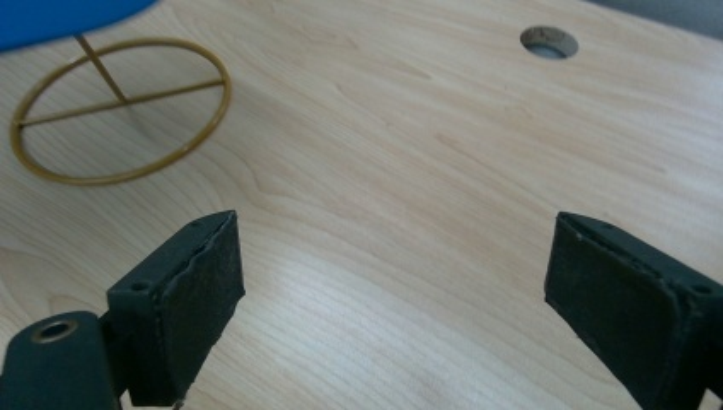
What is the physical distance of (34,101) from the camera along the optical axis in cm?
28.2

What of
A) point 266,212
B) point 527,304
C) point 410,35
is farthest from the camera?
point 410,35

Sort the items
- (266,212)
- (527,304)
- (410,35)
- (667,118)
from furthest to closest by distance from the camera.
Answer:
(410,35)
(667,118)
(266,212)
(527,304)

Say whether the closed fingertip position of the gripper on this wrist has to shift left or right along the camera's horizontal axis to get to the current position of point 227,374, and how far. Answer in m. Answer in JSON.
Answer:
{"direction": "left", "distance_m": 0.073}

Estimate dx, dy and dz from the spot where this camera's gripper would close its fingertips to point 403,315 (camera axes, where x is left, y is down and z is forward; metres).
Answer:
(-0.014, 0.049, 0.082)

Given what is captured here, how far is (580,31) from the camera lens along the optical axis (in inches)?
13.08

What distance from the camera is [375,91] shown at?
11.30 inches

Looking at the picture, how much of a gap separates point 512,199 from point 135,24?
14.05 inches

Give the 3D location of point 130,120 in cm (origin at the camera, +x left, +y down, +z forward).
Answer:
(16.9, -6.3, 27.0)

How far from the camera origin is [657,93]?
0.287 m

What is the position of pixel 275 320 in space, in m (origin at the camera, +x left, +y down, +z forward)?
(0.044, 0.059, 0.192)

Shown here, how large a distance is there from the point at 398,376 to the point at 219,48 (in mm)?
293

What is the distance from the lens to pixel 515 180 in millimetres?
241

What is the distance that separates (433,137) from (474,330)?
0.437 feet

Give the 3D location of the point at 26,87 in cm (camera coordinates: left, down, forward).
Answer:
(26.4, -9.3, 29.1)

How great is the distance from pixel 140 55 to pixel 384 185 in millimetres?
242

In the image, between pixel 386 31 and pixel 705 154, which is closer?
pixel 705 154

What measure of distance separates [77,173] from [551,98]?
343 mm

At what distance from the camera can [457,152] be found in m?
0.253

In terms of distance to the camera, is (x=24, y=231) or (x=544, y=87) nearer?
(x=24, y=231)

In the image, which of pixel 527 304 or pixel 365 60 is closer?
pixel 527 304

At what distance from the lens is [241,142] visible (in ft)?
0.847

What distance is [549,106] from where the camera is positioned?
0.914 feet

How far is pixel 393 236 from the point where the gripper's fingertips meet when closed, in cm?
10.8

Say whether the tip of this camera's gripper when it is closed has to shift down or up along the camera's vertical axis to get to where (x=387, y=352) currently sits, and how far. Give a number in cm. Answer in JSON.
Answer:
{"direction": "down", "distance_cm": 6.5}

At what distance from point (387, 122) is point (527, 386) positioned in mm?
184

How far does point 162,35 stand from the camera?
32.7 cm
